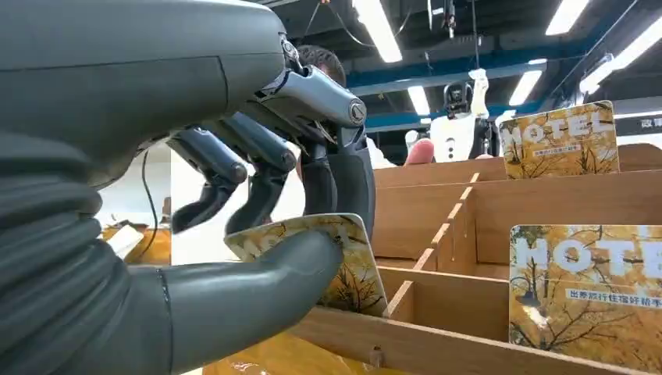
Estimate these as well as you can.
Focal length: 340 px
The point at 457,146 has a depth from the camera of 1.810 m.
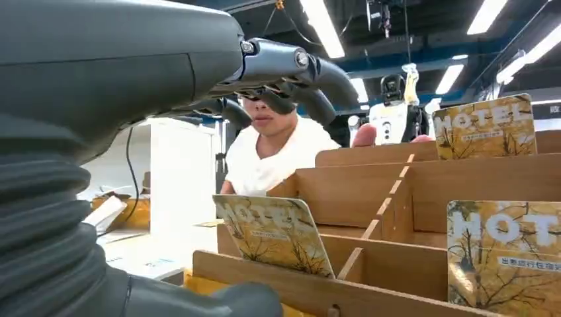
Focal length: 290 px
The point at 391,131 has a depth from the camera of 1.803 m.
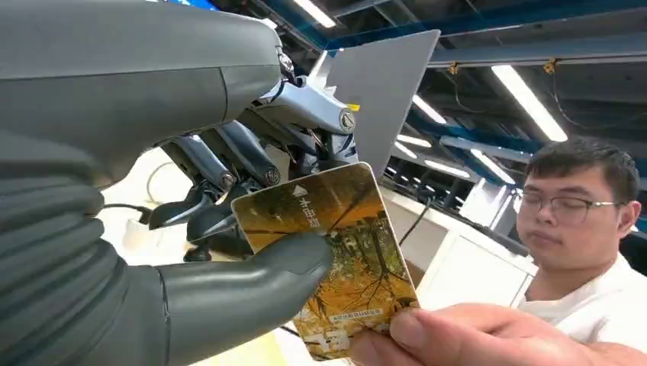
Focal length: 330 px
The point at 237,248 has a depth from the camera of 0.565 m.
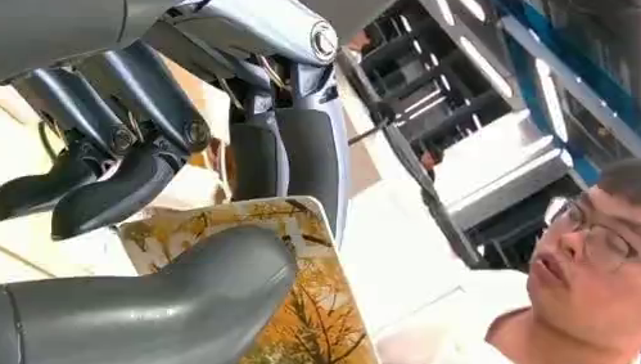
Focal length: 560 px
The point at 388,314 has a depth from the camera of 0.544 m.
